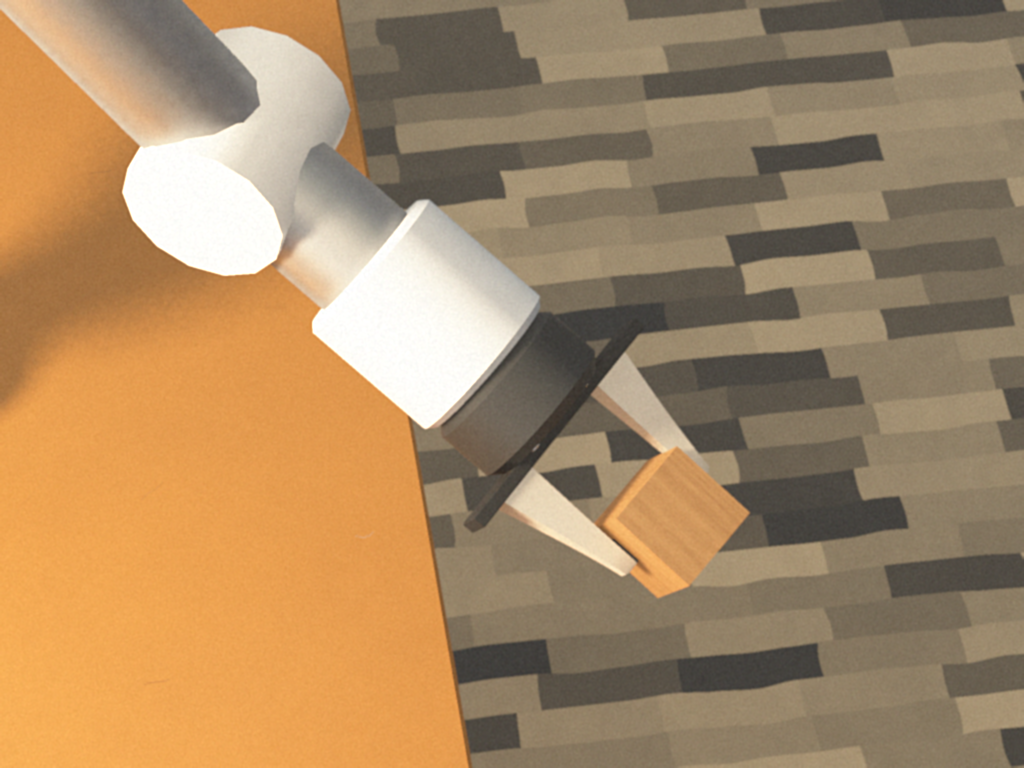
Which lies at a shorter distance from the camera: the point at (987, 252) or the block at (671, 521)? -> The block at (671, 521) is nearer.
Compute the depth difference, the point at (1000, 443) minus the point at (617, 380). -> by 1.15 m
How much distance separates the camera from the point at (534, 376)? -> The point at (534, 376) sits about 1.57 m away.
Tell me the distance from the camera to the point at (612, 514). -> Approximately 1.60 m.
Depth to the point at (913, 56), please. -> It's roughly 3.01 m from the lens.
